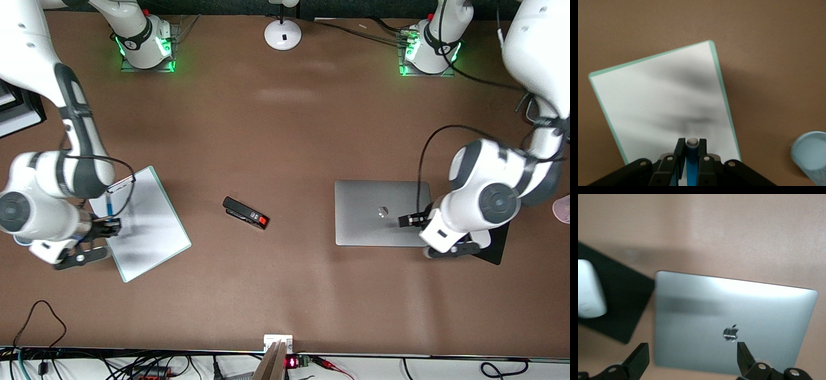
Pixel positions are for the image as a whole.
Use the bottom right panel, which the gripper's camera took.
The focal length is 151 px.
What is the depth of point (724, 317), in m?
0.294
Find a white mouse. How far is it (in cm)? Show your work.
Pixel: (589, 291)
Opposite edges: (592, 265), (592, 318)
Apparent size = 318 - 265 = 53 px
Actual size ≈ 10.3 cm
Distance = focal length * actual size / apparent size = 151 * 10.3 / 53 = 29.3 cm
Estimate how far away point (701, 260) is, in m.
0.273
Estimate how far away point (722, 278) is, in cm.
27.5
